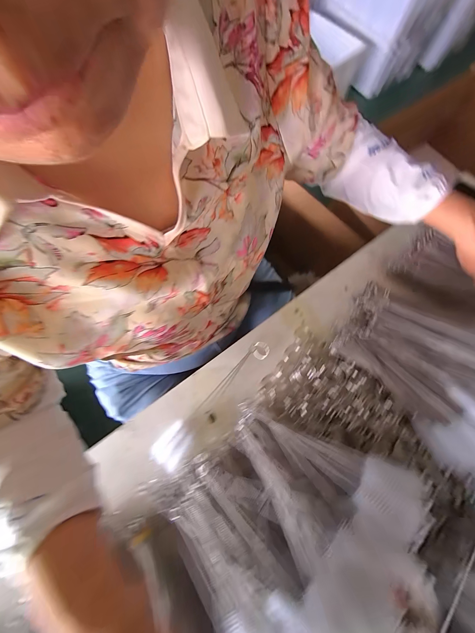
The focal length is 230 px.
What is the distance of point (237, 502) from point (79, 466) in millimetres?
173

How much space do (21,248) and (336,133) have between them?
347 mm

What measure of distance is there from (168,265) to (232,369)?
204 millimetres

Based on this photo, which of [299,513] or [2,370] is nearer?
[2,370]

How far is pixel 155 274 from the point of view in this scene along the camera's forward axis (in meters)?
0.199

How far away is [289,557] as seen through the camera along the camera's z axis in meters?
0.222

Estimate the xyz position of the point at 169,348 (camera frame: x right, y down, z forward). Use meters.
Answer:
(-0.092, 0.044, 0.321)

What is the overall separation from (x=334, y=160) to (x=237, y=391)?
34.3 centimetres

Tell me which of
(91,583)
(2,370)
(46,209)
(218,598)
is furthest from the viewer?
(218,598)

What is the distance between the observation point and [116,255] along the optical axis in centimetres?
17.4

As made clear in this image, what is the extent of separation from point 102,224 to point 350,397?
33.5cm

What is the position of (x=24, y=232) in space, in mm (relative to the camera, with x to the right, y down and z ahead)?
(-123, -49, 136)

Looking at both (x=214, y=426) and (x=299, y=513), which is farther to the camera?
(x=214, y=426)

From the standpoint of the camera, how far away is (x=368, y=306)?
1.118ft

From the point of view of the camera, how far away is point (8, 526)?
17.7 centimetres

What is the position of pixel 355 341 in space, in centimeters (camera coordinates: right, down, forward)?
(16.5, 3.5, 32.8)

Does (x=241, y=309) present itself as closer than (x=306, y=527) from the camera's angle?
No

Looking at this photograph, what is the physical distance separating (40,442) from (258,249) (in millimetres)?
302

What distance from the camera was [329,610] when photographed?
19.0cm

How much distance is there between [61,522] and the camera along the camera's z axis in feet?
0.588

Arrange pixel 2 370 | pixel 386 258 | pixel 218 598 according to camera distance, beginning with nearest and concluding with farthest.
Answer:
pixel 2 370 < pixel 218 598 < pixel 386 258

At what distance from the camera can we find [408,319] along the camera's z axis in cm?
31.4

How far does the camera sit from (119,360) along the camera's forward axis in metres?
0.370
